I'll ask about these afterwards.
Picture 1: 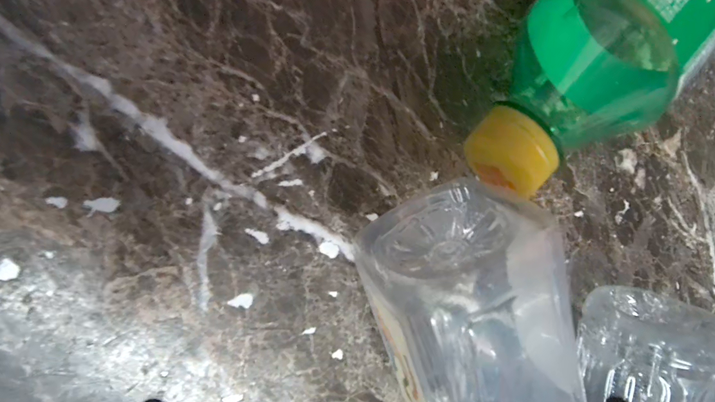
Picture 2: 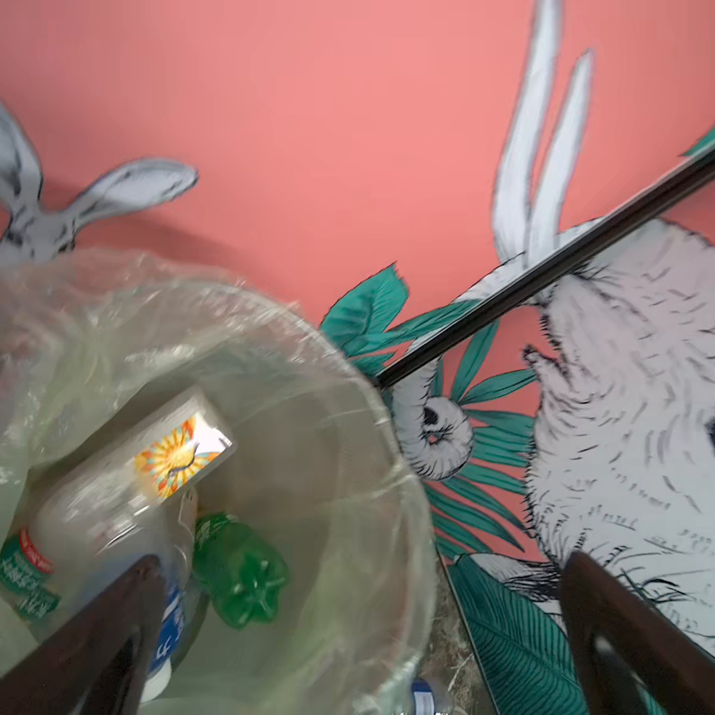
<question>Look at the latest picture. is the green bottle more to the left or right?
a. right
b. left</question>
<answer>b. left</answer>
